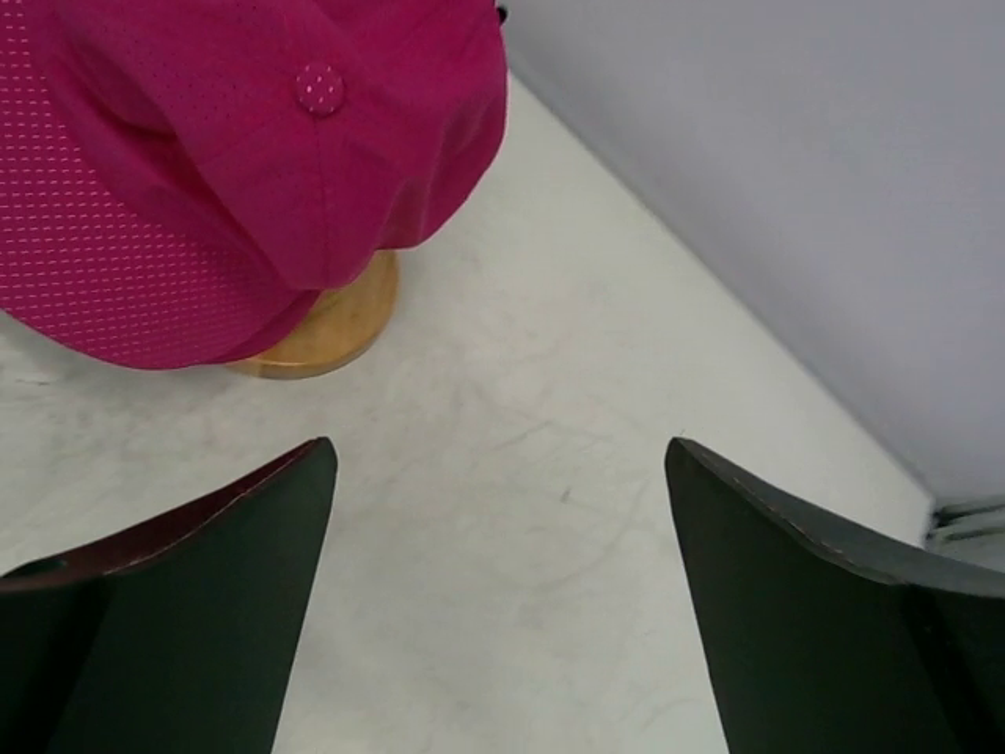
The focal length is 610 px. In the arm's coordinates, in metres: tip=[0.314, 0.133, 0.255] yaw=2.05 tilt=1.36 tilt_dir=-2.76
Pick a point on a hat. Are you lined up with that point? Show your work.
Hat: at (214, 157)
Spot straight below the gripper: (336, 589)
Error right in the image: about -0.084 m
Error up in the image: about 0.103 m
Image right, in the arm's axes = (cos(yaw), sin(yaw)) = (cos(2.05), sin(2.05)) = (-0.461, 0.887)
Image up, in the arm's axes = (-sin(yaw), cos(yaw)) = (-0.887, -0.461)
Move = error right * image right + error up * image up = -0.084 * (-0.461, 0.887) + 0.103 * (-0.887, -0.461) = (-0.053, -0.122) m
New position = tip + move = (0.314, 0.133) + (-0.053, -0.122) = (0.261, 0.011) m
Distance to move = sqrt((-0.053)^2 + (-0.122)^2) = 0.133 m
Lined up (within 0.02 m)? 0.133 >= 0.02, so no
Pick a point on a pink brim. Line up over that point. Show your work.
Pink brim: at (131, 294)
Spot straight below the gripper: (336, 589)
Error right in the image: about -0.120 m
Error up in the image: about 0.107 m
Image right, in the arm's axes = (cos(yaw), sin(yaw)) = (cos(2.05), sin(2.05)) = (-0.461, 0.887)
Image up, in the arm's axes = (-sin(yaw), cos(yaw)) = (-0.887, -0.461)
Move = error right * image right + error up * image up = -0.120 * (-0.461, 0.887) + 0.107 * (-0.887, -0.461) = (-0.040, -0.156) m
New position = tip + move = (0.314, 0.133) + (-0.040, -0.156) = (0.274, -0.023) m
Distance to move = sqrt((-0.040)^2 + (-0.156)^2) = 0.161 m
Already lined up (within 0.02 m)? 0.161 >= 0.02, so no
